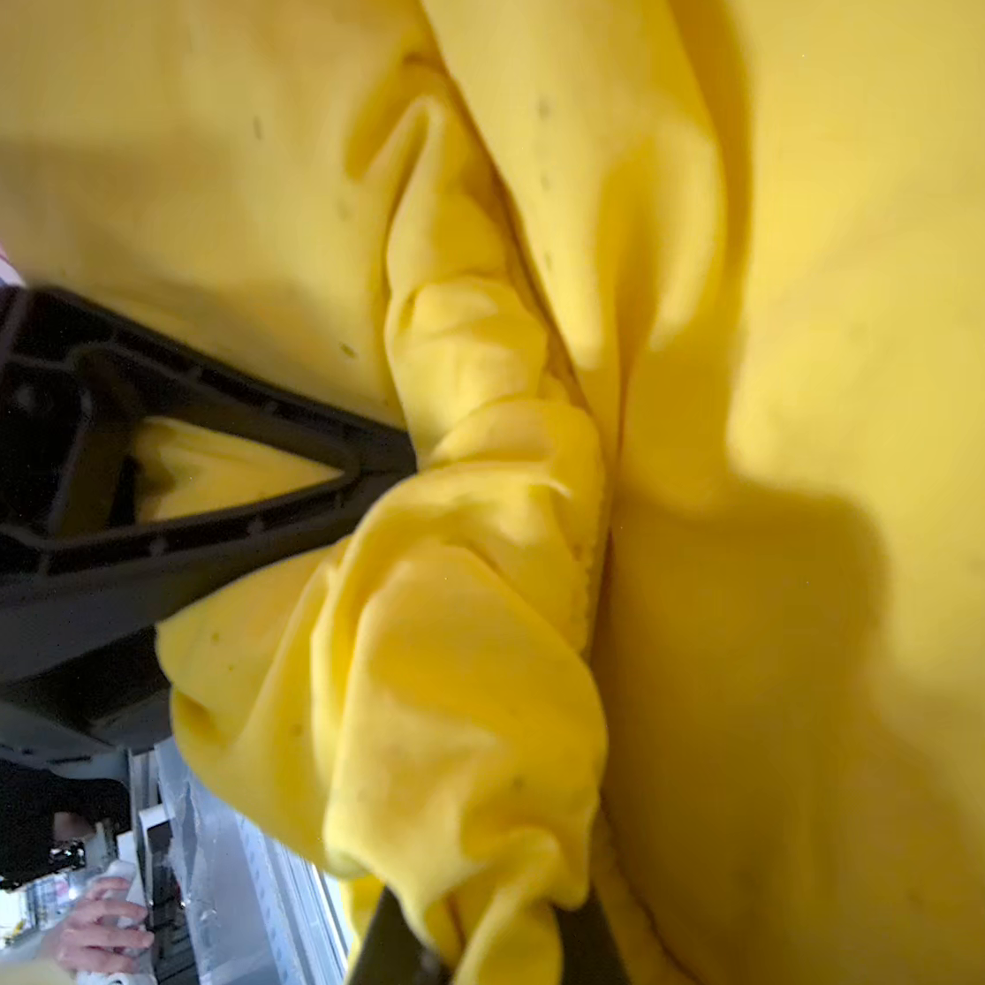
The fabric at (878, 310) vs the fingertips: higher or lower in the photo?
In the photo, the fabric at (878, 310) appears higher than the fingertips.

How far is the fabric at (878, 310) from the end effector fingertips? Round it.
Estimated at 9 cm.

